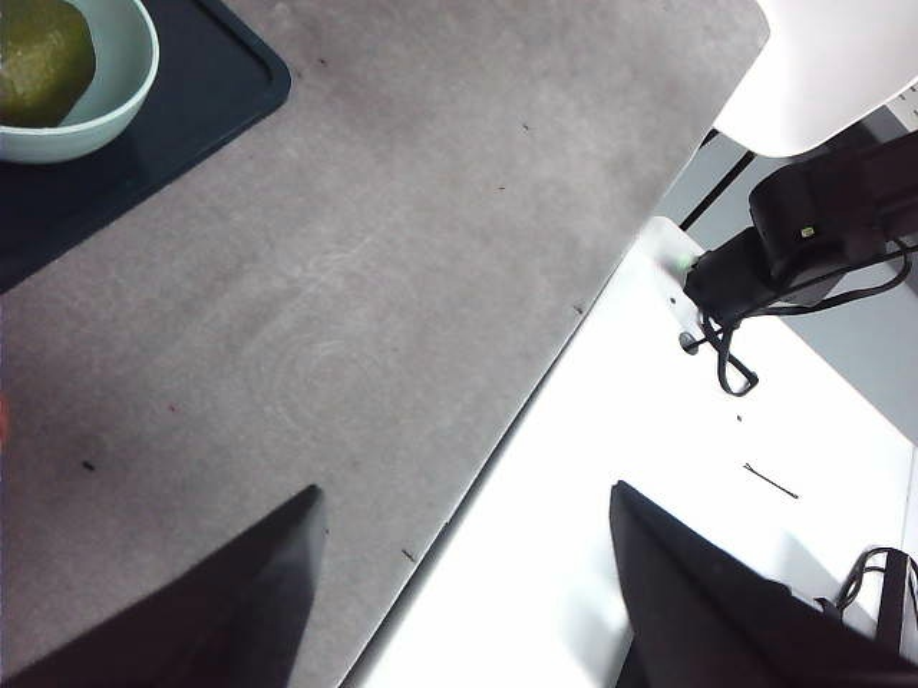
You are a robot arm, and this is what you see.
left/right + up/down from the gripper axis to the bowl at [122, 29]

0.182 m to the left, then 0.106 m up

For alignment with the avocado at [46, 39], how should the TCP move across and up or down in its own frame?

0.198 m to the left, then 0.099 m up

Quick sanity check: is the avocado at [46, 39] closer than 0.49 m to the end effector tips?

yes

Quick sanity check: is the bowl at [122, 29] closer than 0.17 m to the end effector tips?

no

